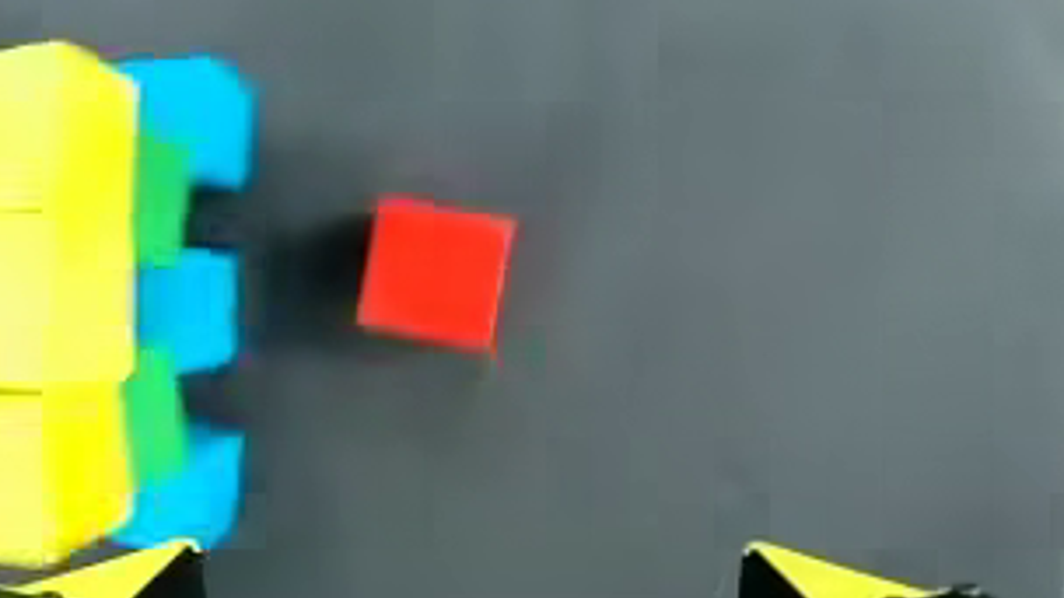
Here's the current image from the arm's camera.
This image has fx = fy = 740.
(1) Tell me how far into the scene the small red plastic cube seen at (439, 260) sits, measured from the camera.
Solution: 165 mm.
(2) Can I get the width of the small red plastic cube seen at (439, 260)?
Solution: 30 mm.
